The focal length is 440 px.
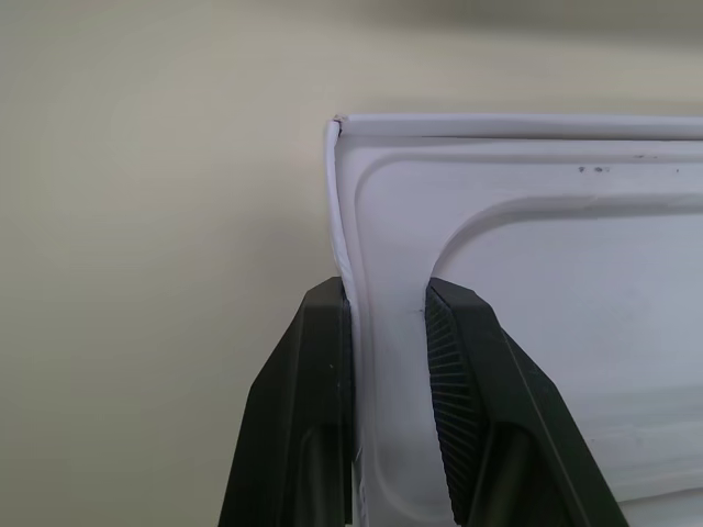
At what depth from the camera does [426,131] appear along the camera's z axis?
0.11m

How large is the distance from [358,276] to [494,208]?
0.04 metres

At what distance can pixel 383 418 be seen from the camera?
0.293ft

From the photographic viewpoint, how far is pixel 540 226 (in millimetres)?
111

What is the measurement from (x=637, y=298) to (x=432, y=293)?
0.07 m

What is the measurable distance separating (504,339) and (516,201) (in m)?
0.05

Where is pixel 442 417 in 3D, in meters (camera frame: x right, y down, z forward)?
(0.017, 0.027, 0.075)

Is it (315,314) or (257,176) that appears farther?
(257,176)

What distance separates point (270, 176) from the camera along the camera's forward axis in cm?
10.4

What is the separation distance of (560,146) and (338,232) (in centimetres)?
6.4

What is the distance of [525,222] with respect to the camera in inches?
4.36

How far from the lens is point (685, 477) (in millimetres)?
97

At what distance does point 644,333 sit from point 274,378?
9.6cm

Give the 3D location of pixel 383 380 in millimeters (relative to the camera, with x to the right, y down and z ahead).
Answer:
(8, 25, 91)

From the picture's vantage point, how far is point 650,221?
0.375 feet

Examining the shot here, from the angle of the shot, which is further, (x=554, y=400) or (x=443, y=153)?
(x=443, y=153)

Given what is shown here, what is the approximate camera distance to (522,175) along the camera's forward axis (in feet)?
0.36

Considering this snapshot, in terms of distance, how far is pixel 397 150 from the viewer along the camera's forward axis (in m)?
0.10

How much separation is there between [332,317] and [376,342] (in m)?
0.02

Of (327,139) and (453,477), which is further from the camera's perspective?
(327,139)

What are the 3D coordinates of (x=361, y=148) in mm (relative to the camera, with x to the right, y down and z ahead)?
(4, -27, 104)
